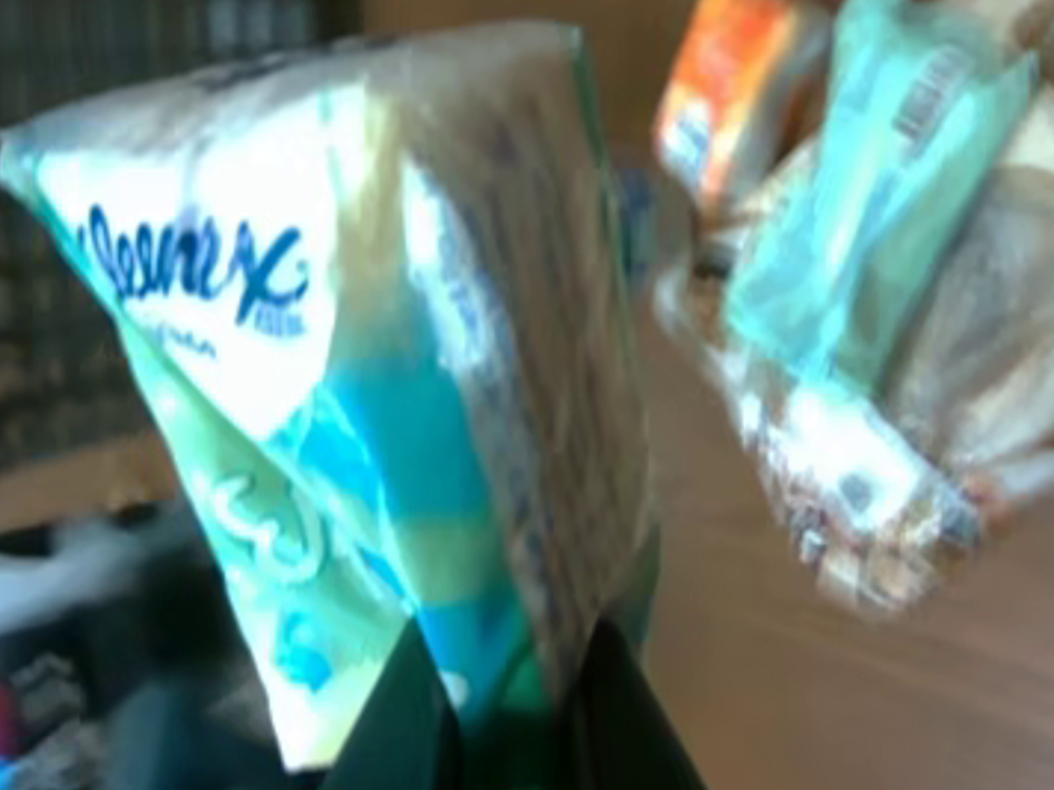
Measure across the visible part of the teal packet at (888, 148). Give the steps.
Real size ≈ 12.3 cm
Edges: (780, 365), (956, 13)
Size in the image = √((956 − 780)² + (365 − 13)²) = 394 px
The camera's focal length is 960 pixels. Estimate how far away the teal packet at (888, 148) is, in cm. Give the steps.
Distance from the camera = focal length × real size ÷ size in the image = 960 × 12.3 ÷ 394 = 30.0 cm
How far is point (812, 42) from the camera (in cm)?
34.1
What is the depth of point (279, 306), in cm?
6.8
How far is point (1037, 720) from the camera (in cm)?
31.5
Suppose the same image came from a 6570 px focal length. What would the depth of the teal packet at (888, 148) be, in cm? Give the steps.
Distance from the camera = focal length × real size ÷ size in the image = 6570 × 12.3 ÷ 394 = 205.1 cm
